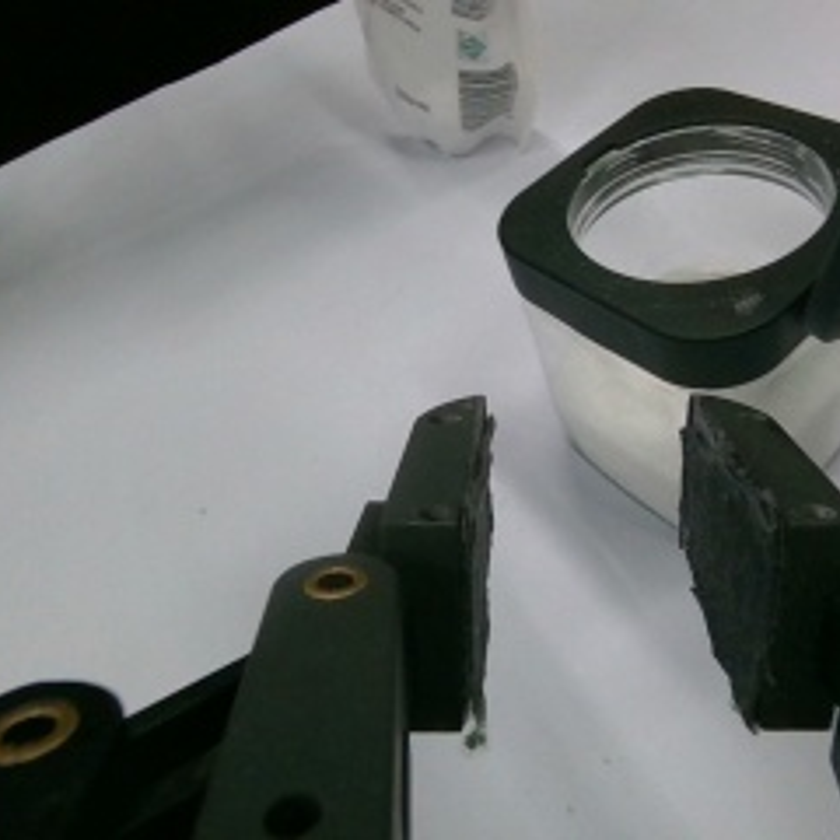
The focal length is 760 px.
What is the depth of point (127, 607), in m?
0.232
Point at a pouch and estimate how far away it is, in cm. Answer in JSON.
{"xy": [442, 61], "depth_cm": 30.6}
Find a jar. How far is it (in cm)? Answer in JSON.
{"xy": [698, 299], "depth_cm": 14.4}
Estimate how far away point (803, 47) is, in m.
0.346
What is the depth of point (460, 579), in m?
0.074
